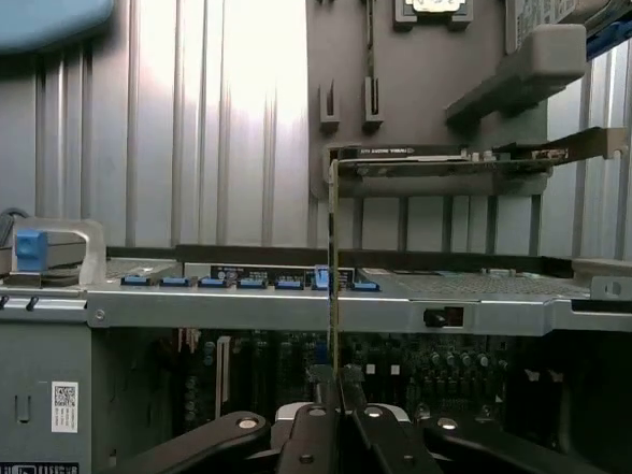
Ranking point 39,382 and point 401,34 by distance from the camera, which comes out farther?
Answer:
point 401,34
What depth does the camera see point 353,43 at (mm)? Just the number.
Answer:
360
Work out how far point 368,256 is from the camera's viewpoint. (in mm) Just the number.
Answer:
360
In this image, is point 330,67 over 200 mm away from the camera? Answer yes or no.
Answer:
yes
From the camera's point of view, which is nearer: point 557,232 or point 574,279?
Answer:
point 574,279
